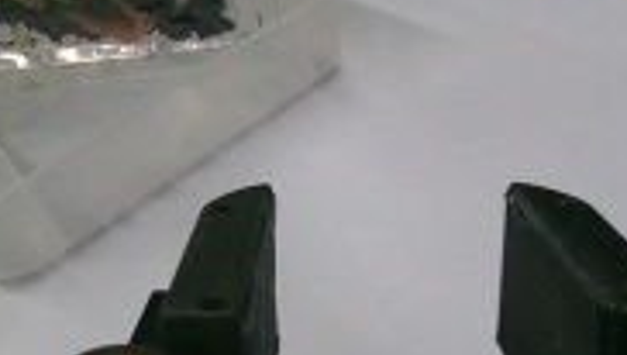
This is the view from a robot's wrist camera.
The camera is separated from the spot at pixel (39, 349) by 0.298 m.
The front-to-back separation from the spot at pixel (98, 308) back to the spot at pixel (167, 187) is 0.051 m.
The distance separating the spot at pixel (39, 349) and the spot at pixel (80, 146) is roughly 0.083 m.
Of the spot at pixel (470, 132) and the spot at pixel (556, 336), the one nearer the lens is the spot at pixel (556, 336).
